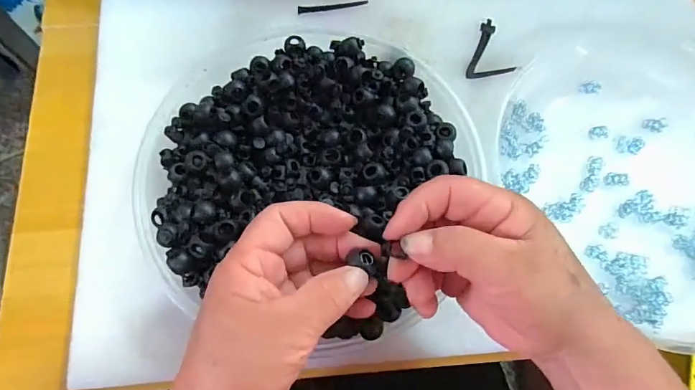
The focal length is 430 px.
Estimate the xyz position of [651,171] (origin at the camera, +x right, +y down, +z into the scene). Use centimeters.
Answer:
(23.6, -1.8, 33.6)

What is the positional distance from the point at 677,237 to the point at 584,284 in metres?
0.19

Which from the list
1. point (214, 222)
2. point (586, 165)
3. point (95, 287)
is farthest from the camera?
point (586, 165)

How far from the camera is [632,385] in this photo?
0.691 feet

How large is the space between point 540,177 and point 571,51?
0.13 metres

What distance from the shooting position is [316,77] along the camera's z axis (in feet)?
1.05

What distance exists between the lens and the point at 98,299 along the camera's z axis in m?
0.30

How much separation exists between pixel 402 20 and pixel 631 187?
23.2 cm

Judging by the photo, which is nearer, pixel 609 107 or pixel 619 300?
pixel 619 300

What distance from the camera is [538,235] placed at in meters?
0.20

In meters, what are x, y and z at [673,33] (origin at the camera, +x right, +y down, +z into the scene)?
(0.300, -0.149, 0.400)

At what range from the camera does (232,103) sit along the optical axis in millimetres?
313

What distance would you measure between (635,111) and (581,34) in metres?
0.09

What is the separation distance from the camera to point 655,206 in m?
0.33

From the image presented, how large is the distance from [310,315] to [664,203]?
29.4cm

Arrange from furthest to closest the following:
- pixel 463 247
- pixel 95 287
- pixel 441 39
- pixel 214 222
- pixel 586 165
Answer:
pixel 441 39, pixel 586 165, pixel 95 287, pixel 214 222, pixel 463 247

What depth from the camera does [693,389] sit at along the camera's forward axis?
45.0cm

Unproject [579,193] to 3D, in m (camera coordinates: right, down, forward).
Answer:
(0.176, -0.001, 0.328)

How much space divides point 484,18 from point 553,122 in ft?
0.37

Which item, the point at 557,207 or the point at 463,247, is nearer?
the point at 463,247

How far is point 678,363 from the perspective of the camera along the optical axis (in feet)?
1.51

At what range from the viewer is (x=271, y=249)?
21.0cm

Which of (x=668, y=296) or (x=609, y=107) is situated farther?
(x=609, y=107)
